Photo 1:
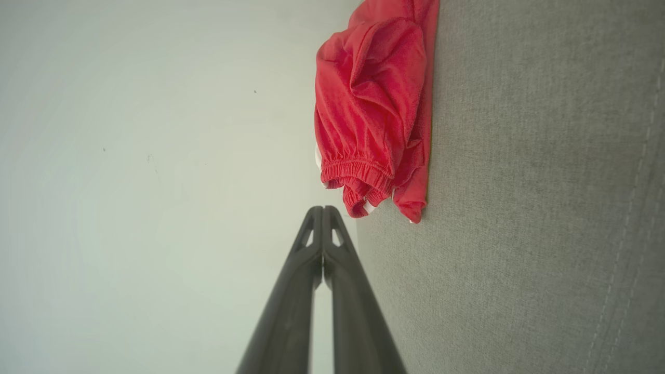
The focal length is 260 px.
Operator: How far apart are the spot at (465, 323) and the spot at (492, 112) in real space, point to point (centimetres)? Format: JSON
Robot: {"estimate_cm": 15.5}
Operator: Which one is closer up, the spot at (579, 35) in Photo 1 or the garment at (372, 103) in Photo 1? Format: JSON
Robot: {"estimate": "spot at (579, 35) in Photo 1"}
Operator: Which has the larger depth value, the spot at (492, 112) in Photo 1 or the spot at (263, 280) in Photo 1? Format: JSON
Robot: {"estimate": "spot at (263, 280) in Photo 1"}
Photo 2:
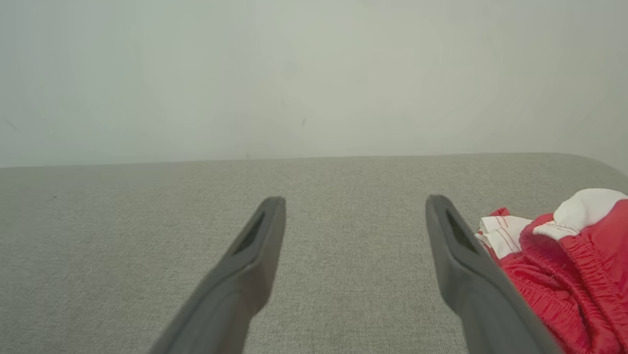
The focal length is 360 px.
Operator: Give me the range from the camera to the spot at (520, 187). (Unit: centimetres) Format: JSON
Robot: {"estimate_cm": 31.8}
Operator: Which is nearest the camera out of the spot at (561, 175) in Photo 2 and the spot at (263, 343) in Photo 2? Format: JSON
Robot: {"estimate": "spot at (263, 343) in Photo 2"}
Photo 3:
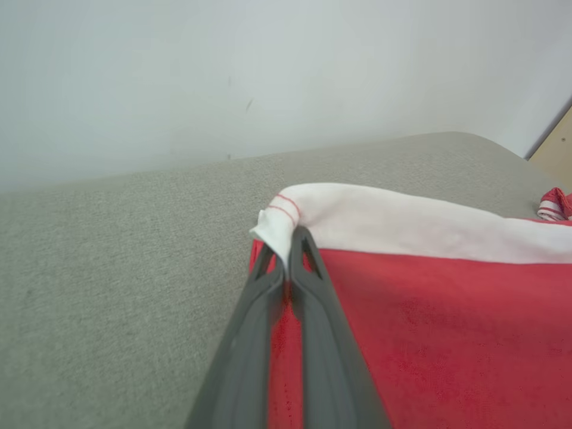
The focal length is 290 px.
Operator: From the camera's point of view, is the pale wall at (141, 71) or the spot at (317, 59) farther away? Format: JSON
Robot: {"estimate": "spot at (317, 59)"}
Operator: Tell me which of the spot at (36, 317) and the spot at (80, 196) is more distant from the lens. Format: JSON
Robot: {"estimate": "spot at (80, 196)"}
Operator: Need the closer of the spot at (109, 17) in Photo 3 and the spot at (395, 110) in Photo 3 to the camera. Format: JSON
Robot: {"estimate": "spot at (109, 17) in Photo 3"}
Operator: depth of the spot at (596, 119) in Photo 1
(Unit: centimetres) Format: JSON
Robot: {"estimate_cm": 10.3}
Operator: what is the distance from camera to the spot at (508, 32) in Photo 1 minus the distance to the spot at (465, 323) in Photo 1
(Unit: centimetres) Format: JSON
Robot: {"estimate_cm": -6.6}
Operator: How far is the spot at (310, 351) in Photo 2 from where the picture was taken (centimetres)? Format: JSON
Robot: {"estimate_cm": 20.5}
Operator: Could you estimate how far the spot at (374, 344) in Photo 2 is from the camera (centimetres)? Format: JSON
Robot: {"estimate_cm": 20.4}
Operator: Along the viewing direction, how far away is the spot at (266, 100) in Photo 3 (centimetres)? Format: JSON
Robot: {"estimate_cm": 41.5}
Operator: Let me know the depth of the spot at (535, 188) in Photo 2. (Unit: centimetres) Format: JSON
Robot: {"estimate_cm": 31.3}
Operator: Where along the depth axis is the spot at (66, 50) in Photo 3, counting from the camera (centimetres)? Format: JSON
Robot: {"estimate_cm": 27.2}
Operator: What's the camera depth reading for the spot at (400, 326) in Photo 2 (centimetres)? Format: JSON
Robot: {"estimate_cm": 21.1}
